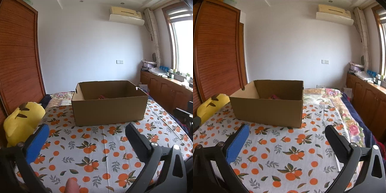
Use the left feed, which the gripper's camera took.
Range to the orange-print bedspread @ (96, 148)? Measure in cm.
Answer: approx. 26.4 cm
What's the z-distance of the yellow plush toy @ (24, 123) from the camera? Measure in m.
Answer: approx. 0.440 m
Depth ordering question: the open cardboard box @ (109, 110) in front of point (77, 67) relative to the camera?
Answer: yes
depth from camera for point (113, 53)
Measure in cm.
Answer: approx. 194.6 cm
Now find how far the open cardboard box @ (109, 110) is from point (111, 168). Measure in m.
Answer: approx. 0.207 m
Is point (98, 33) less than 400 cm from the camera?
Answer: yes
